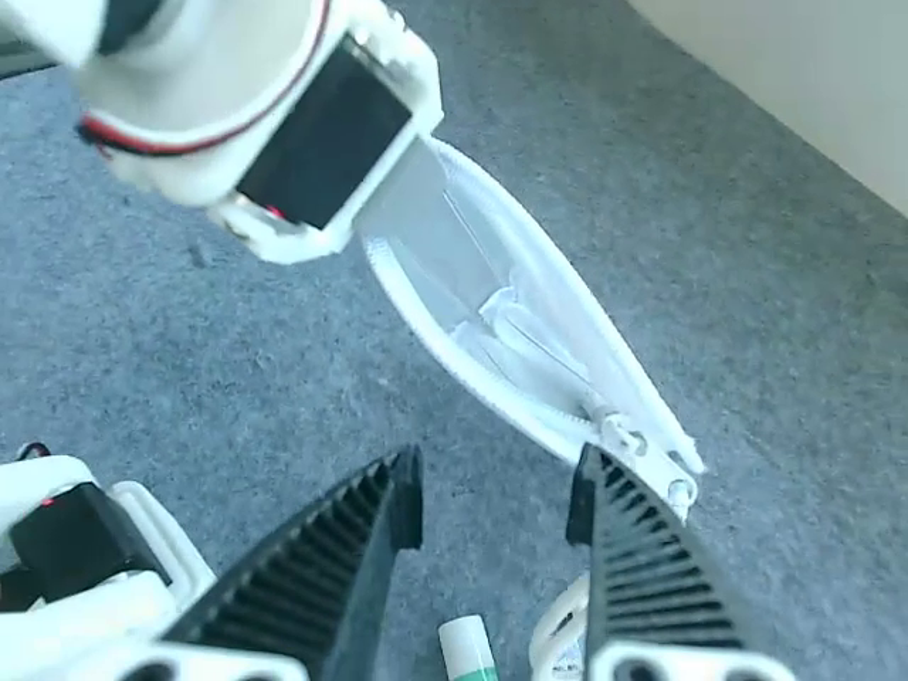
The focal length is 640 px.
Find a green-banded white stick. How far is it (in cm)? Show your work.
Location: (464, 646)
Opposite edges: (443, 656), (490, 646)
Size in the image = √((490 − 443)² + (656 − 646)²) = 48 px
Actual size ≈ 2.0 cm
Depth = focal length × actual size ÷ size in the image = 640 × 2.0 ÷ 48 = 26.7 cm
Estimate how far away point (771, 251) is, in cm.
43.1
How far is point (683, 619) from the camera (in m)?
0.08
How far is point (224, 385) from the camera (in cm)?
34.6
